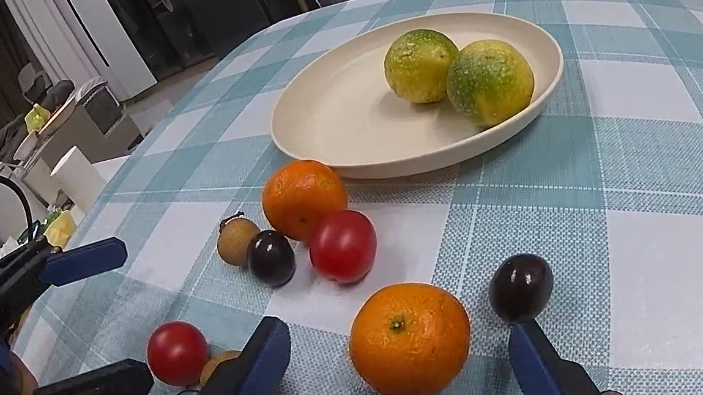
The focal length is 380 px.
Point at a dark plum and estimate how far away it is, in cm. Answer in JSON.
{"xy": [522, 287], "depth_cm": 12.8}
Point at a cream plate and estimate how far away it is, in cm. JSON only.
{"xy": [344, 114], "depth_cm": 26.6}
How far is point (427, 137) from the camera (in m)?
0.222
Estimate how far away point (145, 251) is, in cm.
24.7
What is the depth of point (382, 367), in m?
0.114
